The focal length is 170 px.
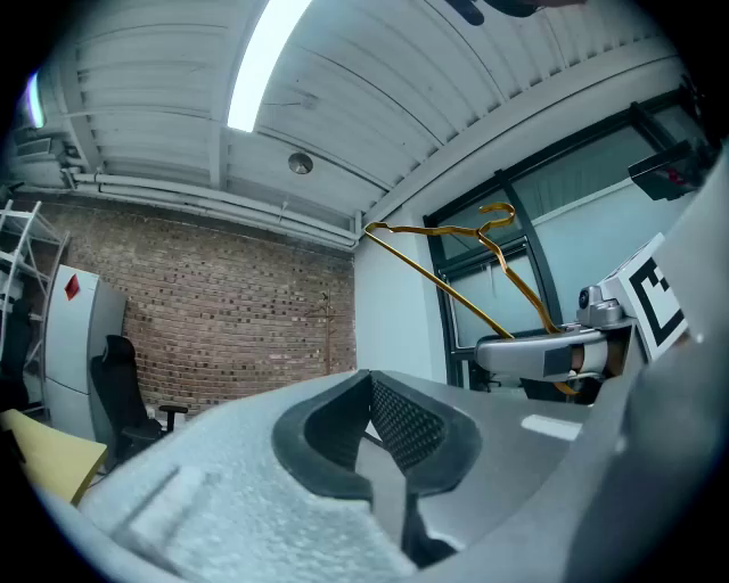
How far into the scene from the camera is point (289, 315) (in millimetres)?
1718

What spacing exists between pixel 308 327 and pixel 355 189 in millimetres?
1616

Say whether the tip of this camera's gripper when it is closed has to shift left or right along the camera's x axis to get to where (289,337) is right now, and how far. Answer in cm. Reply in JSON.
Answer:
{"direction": "left", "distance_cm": 79.0}

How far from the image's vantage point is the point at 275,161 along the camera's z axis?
129.9cm

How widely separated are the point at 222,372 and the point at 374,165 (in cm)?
239.9

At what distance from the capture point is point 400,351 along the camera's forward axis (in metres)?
1.519

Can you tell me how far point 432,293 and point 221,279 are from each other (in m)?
2.006

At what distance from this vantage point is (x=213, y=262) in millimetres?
1367

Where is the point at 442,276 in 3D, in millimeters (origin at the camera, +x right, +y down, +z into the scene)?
(719, -117, 1528)

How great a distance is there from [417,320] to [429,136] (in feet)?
5.280

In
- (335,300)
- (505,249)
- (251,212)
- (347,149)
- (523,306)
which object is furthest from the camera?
(335,300)

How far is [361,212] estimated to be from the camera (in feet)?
6.962

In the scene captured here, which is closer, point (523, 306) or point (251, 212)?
point (523, 306)

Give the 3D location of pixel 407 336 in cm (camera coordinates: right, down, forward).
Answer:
(37.2, 43.1, 148.7)

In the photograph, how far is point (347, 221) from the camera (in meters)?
2.246

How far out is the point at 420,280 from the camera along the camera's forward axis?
1455 millimetres

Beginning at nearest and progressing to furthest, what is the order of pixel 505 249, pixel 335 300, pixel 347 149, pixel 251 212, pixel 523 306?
pixel 523 306 < pixel 505 249 < pixel 347 149 < pixel 251 212 < pixel 335 300

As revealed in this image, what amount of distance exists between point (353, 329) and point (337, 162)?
1866 mm

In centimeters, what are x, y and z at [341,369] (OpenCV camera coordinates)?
(-28.6, 94.5, 188.2)

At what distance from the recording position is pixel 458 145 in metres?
1.076

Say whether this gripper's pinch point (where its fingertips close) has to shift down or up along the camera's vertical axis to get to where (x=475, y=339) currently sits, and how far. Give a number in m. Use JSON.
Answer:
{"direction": "down", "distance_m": 0.379}

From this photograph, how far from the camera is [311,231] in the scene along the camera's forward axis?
1833mm

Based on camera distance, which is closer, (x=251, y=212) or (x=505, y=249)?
(x=505, y=249)

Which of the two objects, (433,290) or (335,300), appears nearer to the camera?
(433,290)

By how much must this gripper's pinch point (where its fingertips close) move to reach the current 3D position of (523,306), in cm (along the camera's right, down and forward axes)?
(115.0, 8.1, 88.8)

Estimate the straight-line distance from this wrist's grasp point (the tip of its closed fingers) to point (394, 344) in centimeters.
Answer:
157.3

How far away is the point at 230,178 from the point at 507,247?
2.674 metres
